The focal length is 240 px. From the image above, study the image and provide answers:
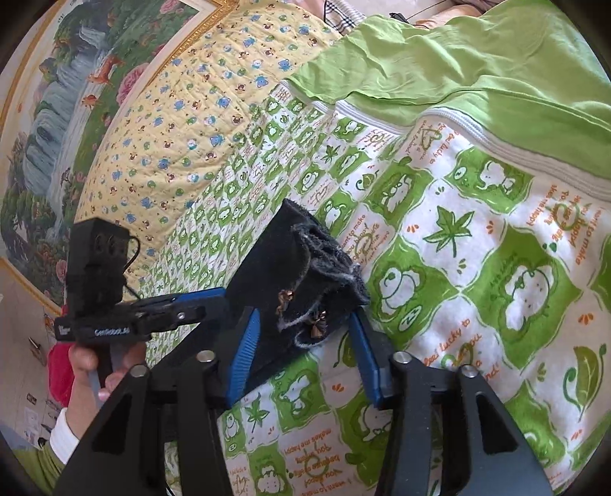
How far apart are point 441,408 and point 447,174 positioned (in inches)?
4.54

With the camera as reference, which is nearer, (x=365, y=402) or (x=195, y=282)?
(x=365, y=402)

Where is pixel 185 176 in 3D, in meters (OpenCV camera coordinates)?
(-0.324, -0.204, 0.563)

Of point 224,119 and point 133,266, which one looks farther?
point 133,266

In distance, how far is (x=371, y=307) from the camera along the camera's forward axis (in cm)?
11.1

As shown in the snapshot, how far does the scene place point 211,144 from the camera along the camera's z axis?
1.788 feet

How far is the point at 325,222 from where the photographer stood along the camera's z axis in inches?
7.33

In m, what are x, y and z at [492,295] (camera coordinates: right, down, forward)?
(0.074, 0.017, 0.069)

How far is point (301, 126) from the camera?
0.393 metres

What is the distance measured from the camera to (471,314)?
0.072 m

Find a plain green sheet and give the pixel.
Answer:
(477,65)

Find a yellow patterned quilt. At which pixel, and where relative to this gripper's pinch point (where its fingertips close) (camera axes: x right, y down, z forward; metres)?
(183, 126), offset (-0.323, -0.373, 0.378)

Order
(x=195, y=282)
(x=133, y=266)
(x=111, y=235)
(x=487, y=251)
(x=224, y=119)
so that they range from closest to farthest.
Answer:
(x=487, y=251) → (x=111, y=235) → (x=195, y=282) → (x=224, y=119) → (x=133, y=266)

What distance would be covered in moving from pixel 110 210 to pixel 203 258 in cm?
41.3

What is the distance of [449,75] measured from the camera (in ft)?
0.516

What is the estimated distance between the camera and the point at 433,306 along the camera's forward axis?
0.087 meters

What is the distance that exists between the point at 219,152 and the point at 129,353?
1.778 feet

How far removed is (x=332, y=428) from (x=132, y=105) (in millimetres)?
923

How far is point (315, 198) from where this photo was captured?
0.746 ft
